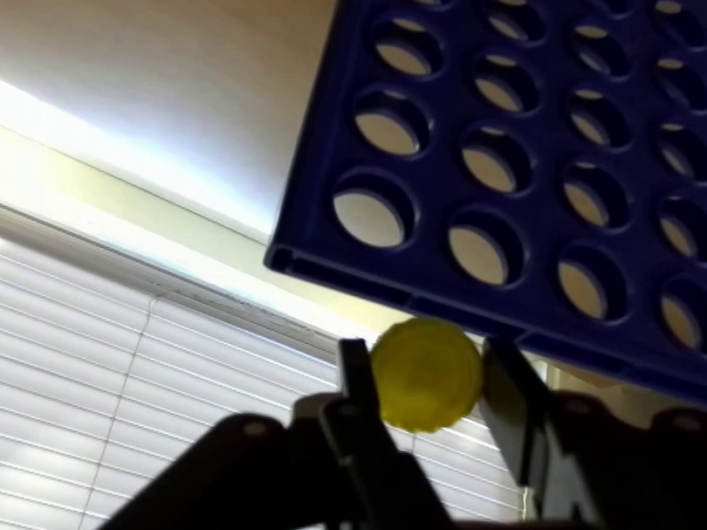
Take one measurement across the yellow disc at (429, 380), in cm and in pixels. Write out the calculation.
Actual size: about 2.8 cm
Opposite edges: (418, 317), (438, 431)
Size in pixels = sqrt((438 - 418)^2 + (431 - 317)^2) = 116 px
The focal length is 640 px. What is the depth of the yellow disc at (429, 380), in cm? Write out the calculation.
Distance = focal length * actual size / size in pixels = 640 * 2.8 / 116 = 15.4 cm
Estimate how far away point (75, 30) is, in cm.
46.4
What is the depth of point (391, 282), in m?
0.167
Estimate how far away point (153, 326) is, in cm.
62.2
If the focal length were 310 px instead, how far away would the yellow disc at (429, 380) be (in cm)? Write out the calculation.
Distance = focal length * actual size / size in pixels = 310 * 2.8 / 116 = 7.5 cm
